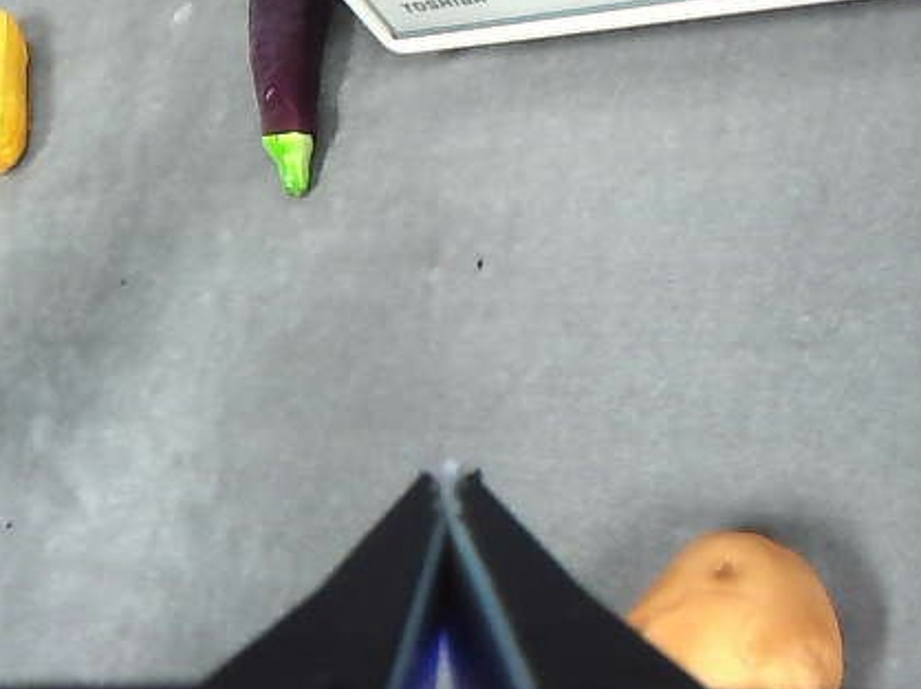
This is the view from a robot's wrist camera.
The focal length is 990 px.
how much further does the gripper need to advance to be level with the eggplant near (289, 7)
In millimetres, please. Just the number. 407
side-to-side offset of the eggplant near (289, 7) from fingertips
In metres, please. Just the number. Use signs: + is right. -0.08
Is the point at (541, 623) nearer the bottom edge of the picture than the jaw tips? yes
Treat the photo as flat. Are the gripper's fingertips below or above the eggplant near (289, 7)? below
